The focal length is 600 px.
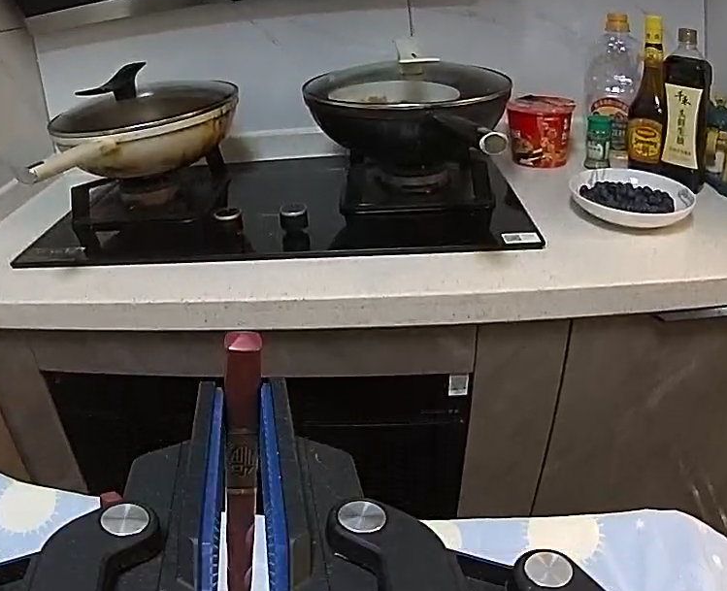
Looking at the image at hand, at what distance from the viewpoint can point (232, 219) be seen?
801 mm

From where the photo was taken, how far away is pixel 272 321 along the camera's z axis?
0.691m

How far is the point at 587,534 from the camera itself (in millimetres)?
438

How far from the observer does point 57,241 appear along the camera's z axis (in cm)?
84.3

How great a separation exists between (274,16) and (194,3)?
0.156 metres

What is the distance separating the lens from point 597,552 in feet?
1.386

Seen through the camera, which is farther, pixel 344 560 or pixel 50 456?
pixel 50 456

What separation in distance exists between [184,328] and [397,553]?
2.178 ft

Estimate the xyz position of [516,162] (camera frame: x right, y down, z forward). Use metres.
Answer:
(0.286, -0.235, 1.062)

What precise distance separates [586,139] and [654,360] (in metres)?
0.466

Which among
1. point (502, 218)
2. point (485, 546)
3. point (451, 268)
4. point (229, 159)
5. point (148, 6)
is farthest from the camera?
point (229, 159)

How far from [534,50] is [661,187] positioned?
421 mm

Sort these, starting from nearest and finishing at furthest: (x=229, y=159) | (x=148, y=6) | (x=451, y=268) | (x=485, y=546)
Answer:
(x=485, y=546) < (x=451, y=268) < (x=148, y=6) < (x=229, y=159)

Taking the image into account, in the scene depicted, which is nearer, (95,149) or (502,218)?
(95,149)

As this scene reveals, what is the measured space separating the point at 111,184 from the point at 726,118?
3.600 feet

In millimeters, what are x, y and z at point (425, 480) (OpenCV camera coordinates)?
(95, 263, 833)

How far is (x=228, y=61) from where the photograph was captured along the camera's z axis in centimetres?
110.1

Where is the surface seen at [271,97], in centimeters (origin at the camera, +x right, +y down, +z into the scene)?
(-17.5, -39.1, 113.7)

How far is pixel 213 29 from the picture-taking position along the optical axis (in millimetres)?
1067

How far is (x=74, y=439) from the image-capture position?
32.51 inches

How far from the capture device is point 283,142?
3.817 ft

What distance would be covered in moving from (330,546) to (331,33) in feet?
3.729

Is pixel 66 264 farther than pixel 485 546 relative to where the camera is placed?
Yes
